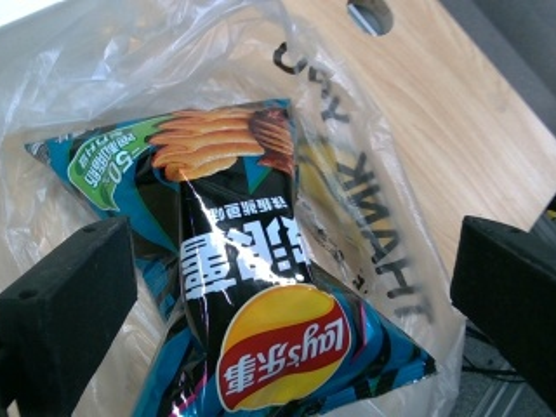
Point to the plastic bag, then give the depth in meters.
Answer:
(112, 70), 0.188 meters

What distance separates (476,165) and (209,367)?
0.312 metres

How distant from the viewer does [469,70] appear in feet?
1.250

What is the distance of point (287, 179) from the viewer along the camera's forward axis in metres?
0.176

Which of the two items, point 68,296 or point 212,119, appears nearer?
point 68,296

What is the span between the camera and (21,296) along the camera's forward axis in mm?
59

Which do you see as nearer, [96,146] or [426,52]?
[96,146]

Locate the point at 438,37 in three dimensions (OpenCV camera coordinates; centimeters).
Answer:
(15.9, -17.0, 38.0)

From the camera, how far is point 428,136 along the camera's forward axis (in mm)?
342

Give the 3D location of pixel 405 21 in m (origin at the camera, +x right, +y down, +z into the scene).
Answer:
(0.124, -0.182, 0.372)

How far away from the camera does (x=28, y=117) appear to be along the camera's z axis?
0.177 meters

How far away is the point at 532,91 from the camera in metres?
1.343

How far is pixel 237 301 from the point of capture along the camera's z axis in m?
0.143

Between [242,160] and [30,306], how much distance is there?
122mm

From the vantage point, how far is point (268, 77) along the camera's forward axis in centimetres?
26.9

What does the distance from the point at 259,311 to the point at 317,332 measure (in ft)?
0.087

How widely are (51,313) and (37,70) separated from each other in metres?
0.166

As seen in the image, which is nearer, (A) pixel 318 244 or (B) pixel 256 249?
(B) pixel 256 249

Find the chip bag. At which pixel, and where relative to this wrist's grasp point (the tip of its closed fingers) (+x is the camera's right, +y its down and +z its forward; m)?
(242, 261), offset (-0.018, 0.014, 0.035)
